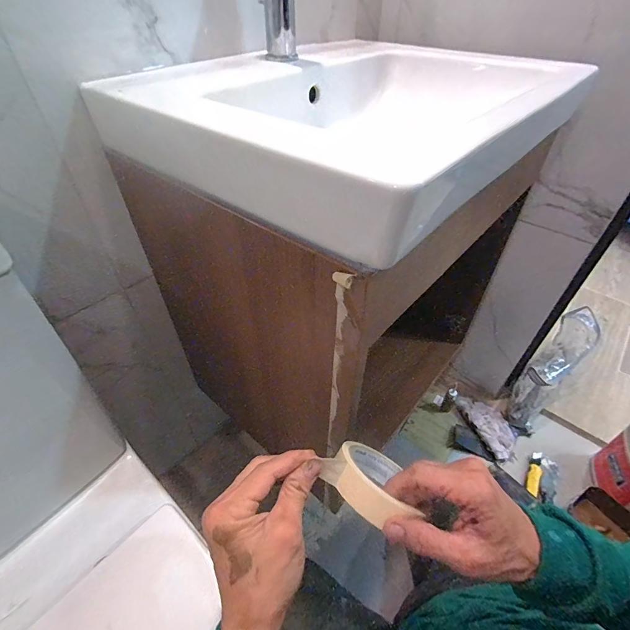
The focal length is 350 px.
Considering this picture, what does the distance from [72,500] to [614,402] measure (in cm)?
140.1

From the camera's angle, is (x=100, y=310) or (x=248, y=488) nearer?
(x=248, y=488)

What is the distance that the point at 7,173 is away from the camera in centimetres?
40.8

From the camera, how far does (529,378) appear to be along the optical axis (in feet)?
3.163

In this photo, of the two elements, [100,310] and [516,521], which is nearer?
[516,521]

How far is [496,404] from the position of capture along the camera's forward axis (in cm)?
105.4

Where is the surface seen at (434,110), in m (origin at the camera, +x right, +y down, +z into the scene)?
(0.218, -0.373, 0.636)

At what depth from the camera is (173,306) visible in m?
0.686

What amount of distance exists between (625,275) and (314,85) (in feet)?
5.808

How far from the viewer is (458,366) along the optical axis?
108.8cm

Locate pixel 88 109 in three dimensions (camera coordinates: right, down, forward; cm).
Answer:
(-27.8, -25.3, 43.0)

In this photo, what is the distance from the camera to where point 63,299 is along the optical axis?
525 mm

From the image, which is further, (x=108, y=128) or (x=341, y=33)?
(x=341, y=33)

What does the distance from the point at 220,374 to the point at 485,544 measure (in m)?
0.653

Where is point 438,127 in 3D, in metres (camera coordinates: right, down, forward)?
(0.227, -0.346, 0.645)

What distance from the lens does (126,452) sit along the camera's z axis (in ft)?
1.813

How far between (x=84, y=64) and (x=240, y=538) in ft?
1.738

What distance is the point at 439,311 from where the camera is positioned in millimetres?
901

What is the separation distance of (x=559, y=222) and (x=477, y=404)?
57.3 cm

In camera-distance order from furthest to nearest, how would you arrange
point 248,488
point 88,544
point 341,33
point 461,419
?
point 461,419 → point 341,33 → point 88,544 → point 248,488

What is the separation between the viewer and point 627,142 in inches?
25.30

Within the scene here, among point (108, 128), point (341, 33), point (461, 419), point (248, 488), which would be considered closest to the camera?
point (248, 488)

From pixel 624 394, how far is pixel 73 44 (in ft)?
5.082
